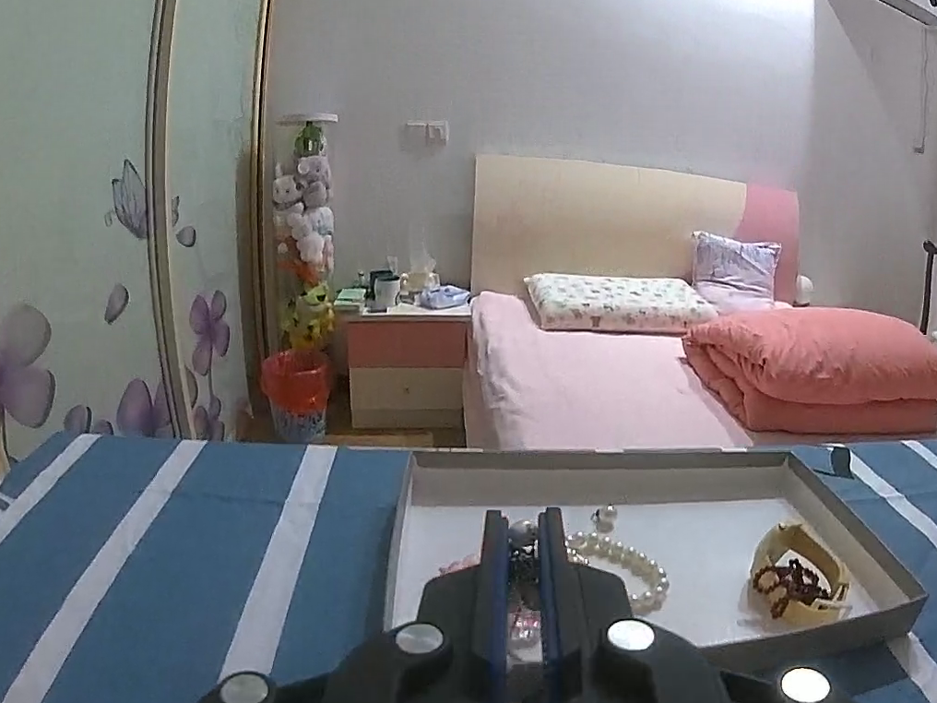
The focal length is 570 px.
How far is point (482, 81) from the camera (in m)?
2.009
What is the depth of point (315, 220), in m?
1.926
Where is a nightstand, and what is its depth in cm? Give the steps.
Position in the image: (404, 355)
Edges: (406, 303), (406, 428)
Size in the image = 428 - 303 = 125 px
Actual size: about 47.1 cm
Depth = focal length * actual size / size in the image = 570 * 47.1 / 125 = 214.8 cm
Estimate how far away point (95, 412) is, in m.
1.002
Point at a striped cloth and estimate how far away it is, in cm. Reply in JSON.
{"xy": [122, 576], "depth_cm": 29.3}
